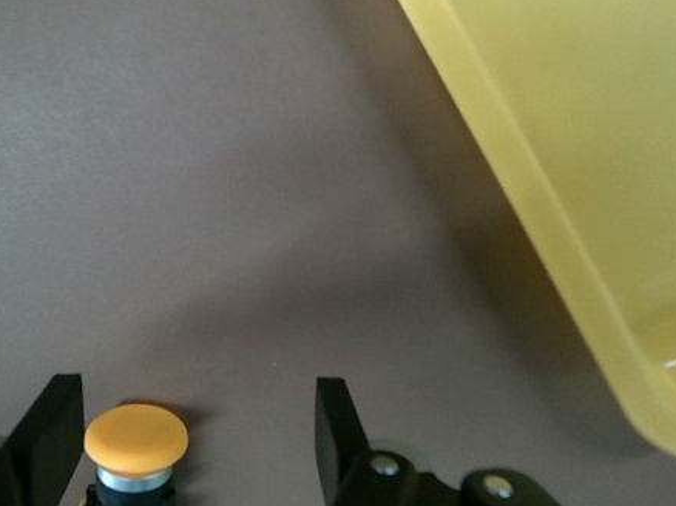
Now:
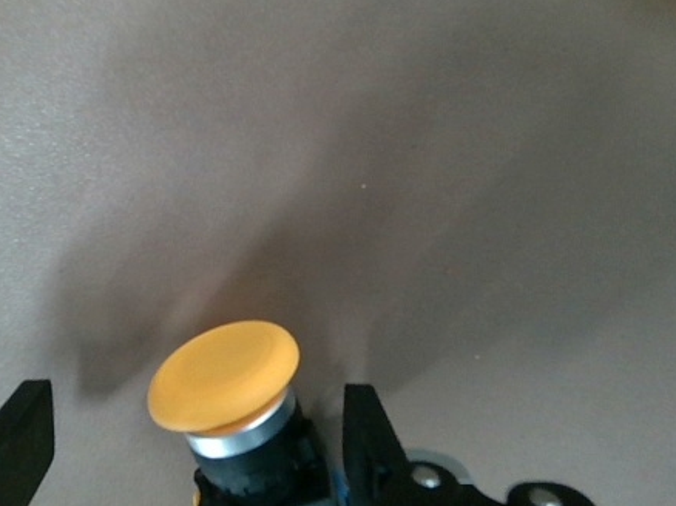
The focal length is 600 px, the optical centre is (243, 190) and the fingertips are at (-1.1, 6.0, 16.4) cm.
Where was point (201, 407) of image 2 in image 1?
[116, 454]
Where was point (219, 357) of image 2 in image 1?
[139, 428]
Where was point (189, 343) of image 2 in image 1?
[125, 407]
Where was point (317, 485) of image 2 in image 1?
out of view
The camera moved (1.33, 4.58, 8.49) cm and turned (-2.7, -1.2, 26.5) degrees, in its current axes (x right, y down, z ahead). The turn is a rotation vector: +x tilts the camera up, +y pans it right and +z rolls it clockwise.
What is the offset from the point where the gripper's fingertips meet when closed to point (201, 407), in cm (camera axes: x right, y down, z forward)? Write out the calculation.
In image 1: (116, 454)
Lens distortion: small
With the camera's turn undone = (116, 454) rotated by (2.7, 1.2, -26.5) degrees = (253, 447)
Shift in x = 253 − 201 = 52 px
Pixels from centre = 253 − 243 = 10 px
Depth = (focal length × move right − pixels from centre × move ahead) ÷ shift = (600 × 1.33 − 10 × 8.49) ÷ 52 = (798 − 84.9) ÷ 52 = 713.1 ÷ 52 = 13.7 cm
Right of the camera = (x − centre x) × depth ÷ focal length = (201 − 243) × 13.7 ÷ 600 = -1.0 cm
Down from the camera = (y − centre y) × depth ÷ focal length = (407 − 190) × 13.7 ÷ 600 = 5.0 cm
From the fingertips = (right, down, depth) − fingertips = (-1.0, 5.0, 13.7) − (-1.1, 6.0, 16.4) = (0.1, -1.0, -2.7) cm
Would the fingertips close on that exact spot? maybe
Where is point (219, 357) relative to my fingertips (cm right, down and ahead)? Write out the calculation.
In image 1: (139, 428)
Lens distortion: small
With the camera's turn undone = (139, 428) rotated by (2.7, 1.2, -26.5) degrees = (262, 414)
Shift in y = 414 − 357 = 57 px
Pixels from centre = 414 − 190 = 224 px
Depth = (focal length × move down − pixels from centre × move ahead) ÷ shift = (600 × 4.58 − 224 × 8.49) ÷ 57 = (2748 − 1901.76) ÷ 57 = 846.24 ÷ 57 = 14.8 cm
Right of the camera = (x − centre x) × depth ÷ focal length = (219 − 243) × 14.8 ÷ 600 = -0.6 cm
Down from the camera = (y − centre y) × depth ÷ focal length = (357 − 190) × 14.8 ÷ 600 = 4.1 cm
From the fingertips = (right, down, depth) − fingertips = (-0.6, 4.1, 14.8) − (-1.1, 6.0, 16.4) = (0.5, -1.9, -1.6) cm
Would the fingertips close on that exact spot? no
